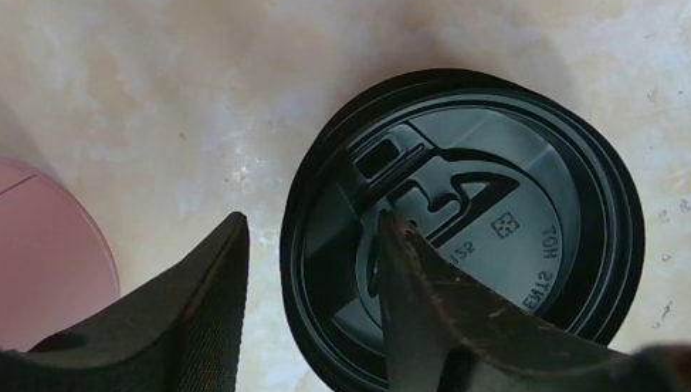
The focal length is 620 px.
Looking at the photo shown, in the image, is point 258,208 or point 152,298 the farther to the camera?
point 258,208

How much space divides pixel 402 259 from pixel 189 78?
131 mm

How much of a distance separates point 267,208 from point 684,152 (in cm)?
14.1

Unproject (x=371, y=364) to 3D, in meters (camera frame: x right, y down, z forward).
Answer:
(0.007, 0.046, 0.174)

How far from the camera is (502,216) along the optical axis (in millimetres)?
165

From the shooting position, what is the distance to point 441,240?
0.166m

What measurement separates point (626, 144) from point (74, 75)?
194 mm

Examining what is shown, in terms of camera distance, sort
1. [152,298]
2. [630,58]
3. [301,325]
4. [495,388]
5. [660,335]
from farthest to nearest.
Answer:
[660,335], [630,58], [301,325], [152,298], [495,388]

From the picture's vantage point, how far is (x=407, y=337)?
103 mm

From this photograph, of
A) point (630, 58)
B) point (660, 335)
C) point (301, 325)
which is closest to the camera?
point (301, 325)

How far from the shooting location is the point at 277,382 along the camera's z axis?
0.838 ft

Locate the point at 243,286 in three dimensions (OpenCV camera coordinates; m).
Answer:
(-0.022, 0.019, 0.133)

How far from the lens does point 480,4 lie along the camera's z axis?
0.192m

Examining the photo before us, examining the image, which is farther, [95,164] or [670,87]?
[95,164]

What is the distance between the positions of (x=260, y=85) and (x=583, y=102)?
0.351ft

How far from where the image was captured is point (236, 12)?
20.3cm

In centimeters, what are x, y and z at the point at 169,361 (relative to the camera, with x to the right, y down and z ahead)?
(-2.0, 1.8, 6.9)

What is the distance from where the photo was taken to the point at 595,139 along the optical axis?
151 millimetres

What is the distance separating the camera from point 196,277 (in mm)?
100

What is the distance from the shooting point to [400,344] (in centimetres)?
11.0

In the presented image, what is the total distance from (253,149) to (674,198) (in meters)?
0.142

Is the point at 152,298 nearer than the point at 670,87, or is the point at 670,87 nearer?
the point at 152,298

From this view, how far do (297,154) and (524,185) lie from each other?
0.086 metres
